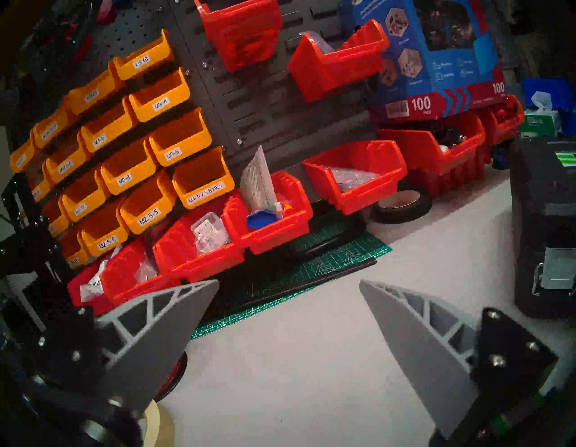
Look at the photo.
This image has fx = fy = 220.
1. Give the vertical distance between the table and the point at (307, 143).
around 18.3 centimeters
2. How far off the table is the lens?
around 20.4 centimeters
